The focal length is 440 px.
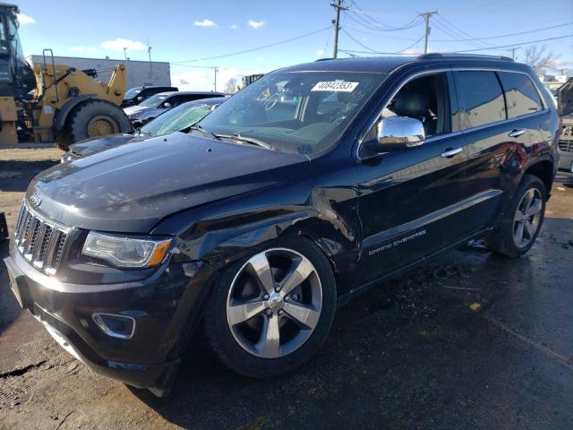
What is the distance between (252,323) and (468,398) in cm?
128

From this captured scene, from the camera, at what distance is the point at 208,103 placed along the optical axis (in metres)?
7.05

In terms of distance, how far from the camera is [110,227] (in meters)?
2.04

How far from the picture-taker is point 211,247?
6.95 ft

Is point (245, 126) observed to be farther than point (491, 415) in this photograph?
Yes

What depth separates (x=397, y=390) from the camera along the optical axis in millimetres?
2510

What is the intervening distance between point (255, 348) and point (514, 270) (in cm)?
302

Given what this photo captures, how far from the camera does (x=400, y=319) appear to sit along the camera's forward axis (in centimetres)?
329

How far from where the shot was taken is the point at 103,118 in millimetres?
10664

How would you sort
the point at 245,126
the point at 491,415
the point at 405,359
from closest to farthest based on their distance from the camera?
1. the point at 491,415
2. the point at 405,359
3. the point at 245,126

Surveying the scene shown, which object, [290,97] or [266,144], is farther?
[290,97]

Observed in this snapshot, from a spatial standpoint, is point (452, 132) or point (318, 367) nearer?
point (318, 367)

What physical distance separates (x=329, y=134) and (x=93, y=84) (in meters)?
10.5

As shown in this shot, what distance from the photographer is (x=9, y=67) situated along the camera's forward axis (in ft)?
32.7

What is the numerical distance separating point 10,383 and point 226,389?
4.29 feet

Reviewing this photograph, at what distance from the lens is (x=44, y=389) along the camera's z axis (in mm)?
2551

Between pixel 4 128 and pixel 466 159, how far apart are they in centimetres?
1037

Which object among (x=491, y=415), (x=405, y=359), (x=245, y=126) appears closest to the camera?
(x=491, y=415)

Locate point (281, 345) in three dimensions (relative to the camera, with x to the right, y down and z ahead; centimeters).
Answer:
(-3, 76, 257)

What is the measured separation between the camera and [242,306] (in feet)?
7.58

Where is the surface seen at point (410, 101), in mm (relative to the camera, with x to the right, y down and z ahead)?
(977, -892, 3453)

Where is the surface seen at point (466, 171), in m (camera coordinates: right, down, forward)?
(1.43, -0.34, 3.47)

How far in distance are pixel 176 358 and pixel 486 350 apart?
2014mm
